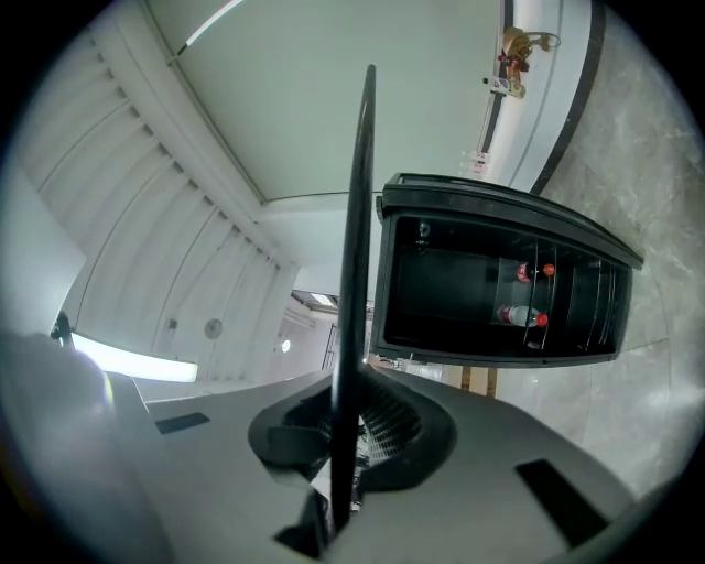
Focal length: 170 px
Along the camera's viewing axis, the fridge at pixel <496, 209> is 30 cm out.
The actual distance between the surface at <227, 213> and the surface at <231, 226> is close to 21 cm.
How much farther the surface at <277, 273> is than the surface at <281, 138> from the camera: 177 cm.
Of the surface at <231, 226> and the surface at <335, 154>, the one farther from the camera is the surface at <231, 226>.
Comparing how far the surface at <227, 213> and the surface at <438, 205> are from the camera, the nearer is the surface at <438, 205>.
